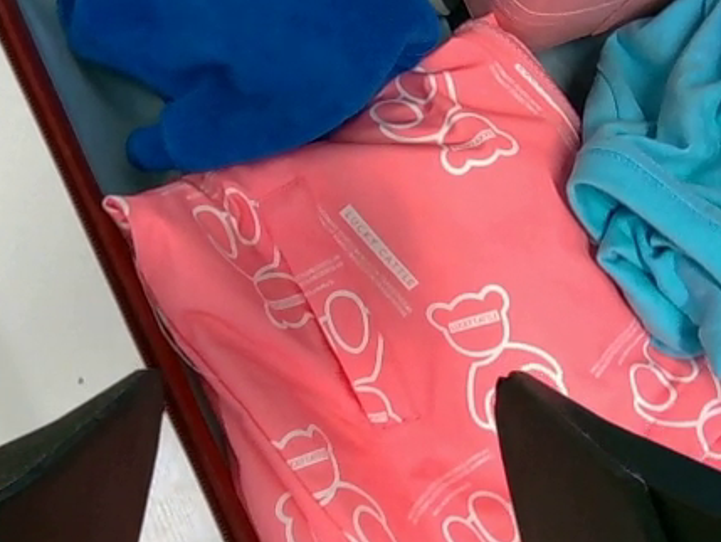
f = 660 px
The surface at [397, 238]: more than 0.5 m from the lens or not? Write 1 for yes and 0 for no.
0

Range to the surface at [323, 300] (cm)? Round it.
I'd say 27 cm.

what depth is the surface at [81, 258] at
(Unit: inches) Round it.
Estimated at 14 in.

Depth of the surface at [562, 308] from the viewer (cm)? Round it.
27 cm.

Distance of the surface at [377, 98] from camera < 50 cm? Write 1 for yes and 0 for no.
1

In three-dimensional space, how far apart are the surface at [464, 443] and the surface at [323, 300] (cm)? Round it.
Just about 9 cm.

